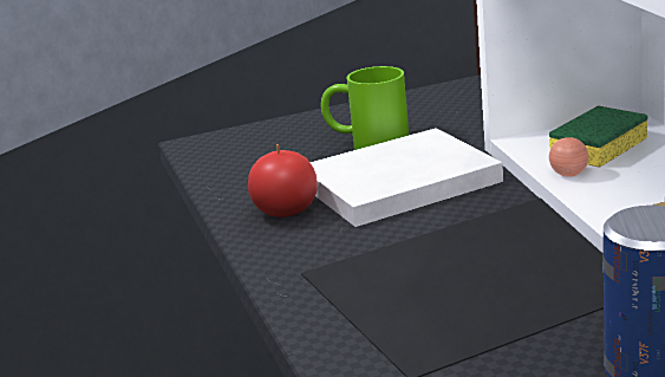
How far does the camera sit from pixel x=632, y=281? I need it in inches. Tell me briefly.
The distance between the lens and pixel x=632, y=281 is 27.8 inches.
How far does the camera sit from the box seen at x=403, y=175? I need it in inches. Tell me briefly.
The distance between the lens and the box seen at x=403, y=175 is 43.1 inches.
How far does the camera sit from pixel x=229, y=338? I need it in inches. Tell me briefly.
The distance between the lens and pixel x=229, y=338 is 82.1 inches.
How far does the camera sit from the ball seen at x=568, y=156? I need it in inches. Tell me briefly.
The distance between the lens and the ball seen at x=568, y=156 is 40.8 inches.
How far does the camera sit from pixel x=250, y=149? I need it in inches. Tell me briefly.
The distance between the lens and pixel x=250, y=149 is 50.4 inches.
